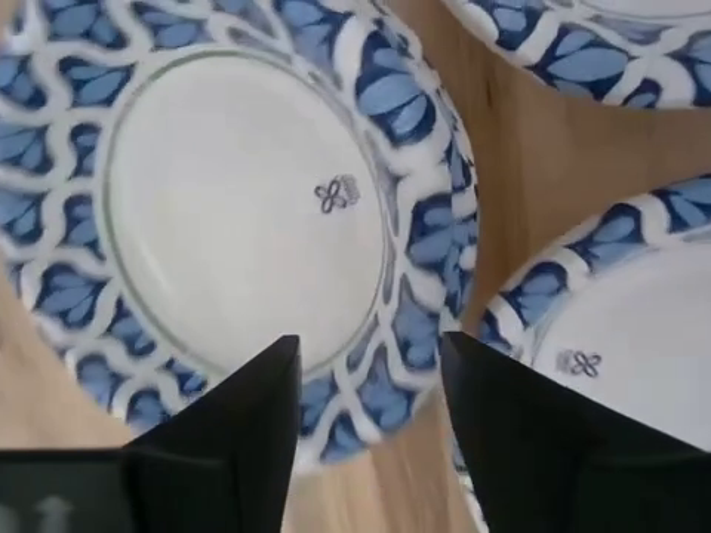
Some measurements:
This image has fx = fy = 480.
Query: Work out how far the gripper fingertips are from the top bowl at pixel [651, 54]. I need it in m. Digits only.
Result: 0.118
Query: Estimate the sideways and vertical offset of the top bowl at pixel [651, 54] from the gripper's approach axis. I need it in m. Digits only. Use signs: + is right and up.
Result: (0.082, 0.068)
